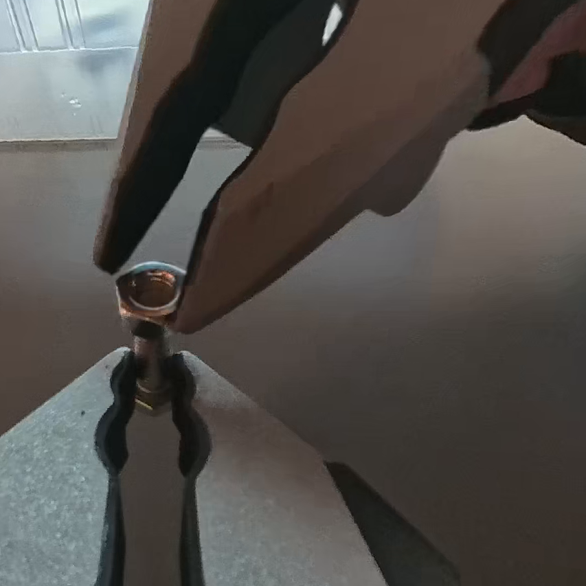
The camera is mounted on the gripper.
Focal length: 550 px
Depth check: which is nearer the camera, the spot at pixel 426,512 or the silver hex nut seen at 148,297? silver hex nut seen at 148,297
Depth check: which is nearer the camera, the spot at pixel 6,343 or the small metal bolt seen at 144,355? small metal bolt seen at 144,355
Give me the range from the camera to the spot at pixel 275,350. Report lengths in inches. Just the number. 9.0
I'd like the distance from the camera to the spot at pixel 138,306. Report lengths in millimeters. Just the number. 119
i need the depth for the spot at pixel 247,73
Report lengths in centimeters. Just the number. 13.8
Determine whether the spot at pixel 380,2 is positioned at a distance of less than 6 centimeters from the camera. no
